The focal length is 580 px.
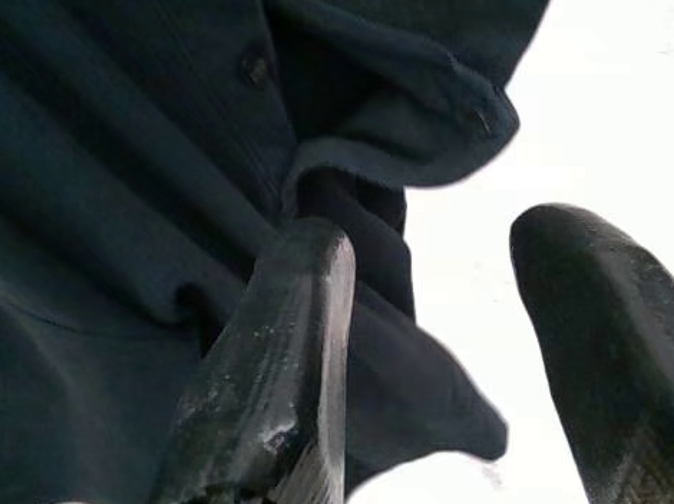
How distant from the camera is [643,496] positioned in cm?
5.9

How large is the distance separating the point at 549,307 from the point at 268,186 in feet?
0.380

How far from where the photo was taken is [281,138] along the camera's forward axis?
0.569 ft

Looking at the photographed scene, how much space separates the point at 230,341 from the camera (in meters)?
0.067

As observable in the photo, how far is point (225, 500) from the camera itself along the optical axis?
6.0 cm

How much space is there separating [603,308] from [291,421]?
0.127ft

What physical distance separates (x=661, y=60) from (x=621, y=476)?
1.083 m

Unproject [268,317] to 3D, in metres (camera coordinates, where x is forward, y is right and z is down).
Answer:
(0.068, -0.008, 0.008)

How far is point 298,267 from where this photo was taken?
7.5cm

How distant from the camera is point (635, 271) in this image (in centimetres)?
6.6

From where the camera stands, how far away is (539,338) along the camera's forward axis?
0.269ft

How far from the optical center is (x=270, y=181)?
0.587 feet

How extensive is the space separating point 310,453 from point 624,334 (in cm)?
3.7

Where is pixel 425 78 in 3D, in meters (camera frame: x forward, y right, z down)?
(0.170, 0.026, -0.051)

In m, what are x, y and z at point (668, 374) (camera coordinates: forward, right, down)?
(0.056, 0.034, 0.012)

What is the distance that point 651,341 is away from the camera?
5.9 centimetres
